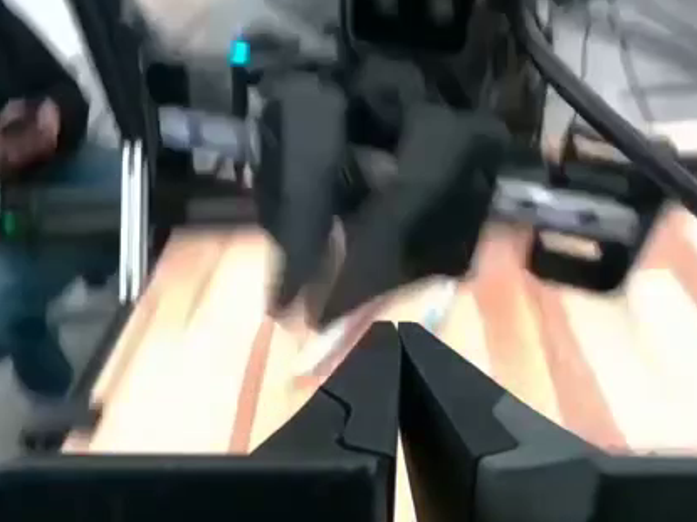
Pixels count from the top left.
[INFO] depth of the spot at <595, 156>: 18 centimetres
[INFO] camera-to-table at <202, 349> distance: 47 centimetres
[INFO] camera range gap the spot at <167, 172> over the spot at <113, 393>: 14 centimetres
